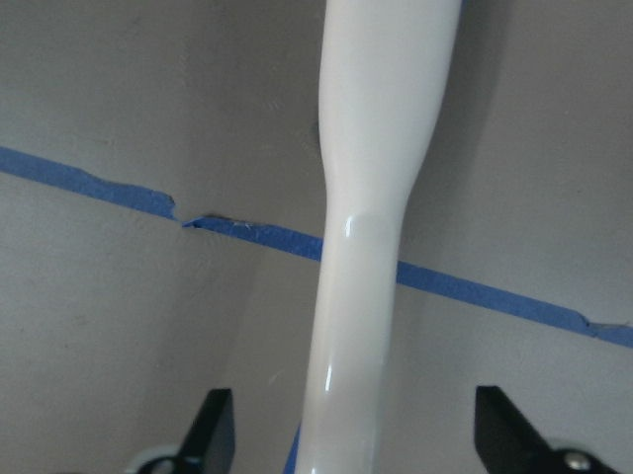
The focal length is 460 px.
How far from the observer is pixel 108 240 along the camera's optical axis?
191 millimetres

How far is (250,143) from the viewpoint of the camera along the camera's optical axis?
0.185m

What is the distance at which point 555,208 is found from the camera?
196 mm

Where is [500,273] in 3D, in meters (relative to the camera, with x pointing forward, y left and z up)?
(0.202, -0.081, -0.015)

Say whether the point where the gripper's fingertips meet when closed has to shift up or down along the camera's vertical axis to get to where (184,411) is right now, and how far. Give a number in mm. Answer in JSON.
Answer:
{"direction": "down", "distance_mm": 21}

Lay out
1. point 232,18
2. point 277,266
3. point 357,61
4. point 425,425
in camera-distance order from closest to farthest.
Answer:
point 357,61
point 232,18
point 277,266
point 425,425

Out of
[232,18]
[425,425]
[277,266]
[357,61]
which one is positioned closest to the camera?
[357,61]

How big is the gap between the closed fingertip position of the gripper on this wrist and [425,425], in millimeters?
76

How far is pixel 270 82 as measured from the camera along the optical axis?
7.08 inches

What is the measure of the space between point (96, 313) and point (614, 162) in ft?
0.754

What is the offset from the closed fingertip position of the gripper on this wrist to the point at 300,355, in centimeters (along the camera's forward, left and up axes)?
(4.6, 2.0, 0.5)

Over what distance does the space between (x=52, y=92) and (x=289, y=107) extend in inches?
3.60

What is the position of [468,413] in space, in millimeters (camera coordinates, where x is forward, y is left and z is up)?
(217, -71, -83)

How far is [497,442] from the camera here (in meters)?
0.131

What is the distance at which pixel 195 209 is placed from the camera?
19.0cm

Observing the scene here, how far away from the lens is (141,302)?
0.648 ft

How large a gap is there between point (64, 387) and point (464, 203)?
19.3 cm

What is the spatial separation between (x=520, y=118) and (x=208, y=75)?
12.6 cm

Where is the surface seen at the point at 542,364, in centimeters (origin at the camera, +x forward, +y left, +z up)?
(21.3, -10.4, -5.9)

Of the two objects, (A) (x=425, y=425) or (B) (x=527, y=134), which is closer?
(B) (x=527, y=134)

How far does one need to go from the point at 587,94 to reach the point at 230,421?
185 millimetres

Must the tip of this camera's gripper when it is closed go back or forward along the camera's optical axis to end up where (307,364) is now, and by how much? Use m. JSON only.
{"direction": "forward", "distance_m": 0.047}

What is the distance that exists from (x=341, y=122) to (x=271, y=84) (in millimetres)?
62

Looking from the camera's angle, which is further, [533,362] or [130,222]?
[533,362]

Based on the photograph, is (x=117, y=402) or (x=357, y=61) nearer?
(x=357, y=61)

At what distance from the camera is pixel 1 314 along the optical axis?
196 mm

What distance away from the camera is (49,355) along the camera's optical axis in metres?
0.201
